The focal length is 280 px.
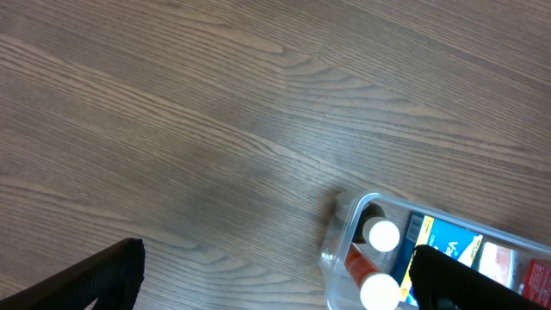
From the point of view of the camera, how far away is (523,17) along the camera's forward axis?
0.389m

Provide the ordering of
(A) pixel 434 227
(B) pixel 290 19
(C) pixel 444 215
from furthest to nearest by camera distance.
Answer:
(B) pixel 290 19, (A) pixel 434 227, (C) pixel 444 215

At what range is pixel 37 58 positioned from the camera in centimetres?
35.1

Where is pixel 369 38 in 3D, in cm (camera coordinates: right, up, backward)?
(12.6, 15.9, -37.7)

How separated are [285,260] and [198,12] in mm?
345

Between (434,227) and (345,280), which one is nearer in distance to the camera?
(434,227)

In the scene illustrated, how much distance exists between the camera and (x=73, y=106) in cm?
35.4

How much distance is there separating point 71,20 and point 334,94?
35.2 cm

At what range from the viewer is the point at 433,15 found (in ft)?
1.252

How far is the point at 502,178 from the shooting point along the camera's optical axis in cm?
38.9

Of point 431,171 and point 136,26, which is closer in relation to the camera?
point 136,26

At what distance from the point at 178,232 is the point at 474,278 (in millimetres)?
350

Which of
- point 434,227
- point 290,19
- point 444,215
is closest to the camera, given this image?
point 444,215

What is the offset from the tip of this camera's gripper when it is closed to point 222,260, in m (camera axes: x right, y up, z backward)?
(-0.070, -0.104, -0.271)

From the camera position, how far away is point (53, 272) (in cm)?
35.4

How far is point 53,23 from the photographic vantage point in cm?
35.2

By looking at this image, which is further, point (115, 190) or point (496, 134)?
point (496, 134)

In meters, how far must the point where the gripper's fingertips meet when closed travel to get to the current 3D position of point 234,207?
0.279

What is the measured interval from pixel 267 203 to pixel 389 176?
17.0 centimetres

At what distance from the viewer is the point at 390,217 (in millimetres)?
380

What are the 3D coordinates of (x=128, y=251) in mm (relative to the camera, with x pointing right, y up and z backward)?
(-46, -30, -86)

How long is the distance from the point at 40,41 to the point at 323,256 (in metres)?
0.456

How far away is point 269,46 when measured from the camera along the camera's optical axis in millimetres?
369

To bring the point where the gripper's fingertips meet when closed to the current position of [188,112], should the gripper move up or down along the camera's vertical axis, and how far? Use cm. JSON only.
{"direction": "up", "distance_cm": 9.0}

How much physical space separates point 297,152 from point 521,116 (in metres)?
0.322

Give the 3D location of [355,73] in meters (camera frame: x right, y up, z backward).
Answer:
(0.107, 0.110, -0.376)

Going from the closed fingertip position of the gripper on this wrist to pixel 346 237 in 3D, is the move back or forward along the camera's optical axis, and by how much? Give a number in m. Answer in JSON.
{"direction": "forward", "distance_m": 0.182}
